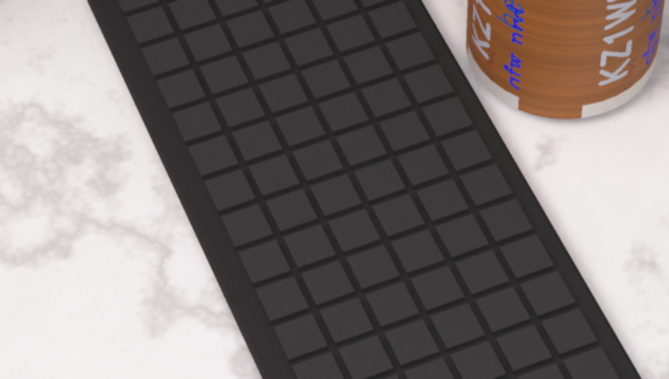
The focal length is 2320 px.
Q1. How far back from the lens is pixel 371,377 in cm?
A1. 87.3 cm

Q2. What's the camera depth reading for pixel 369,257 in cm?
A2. 90.5 cm

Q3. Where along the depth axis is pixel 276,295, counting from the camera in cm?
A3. 89.5 cm

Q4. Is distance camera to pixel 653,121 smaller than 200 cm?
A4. Yes

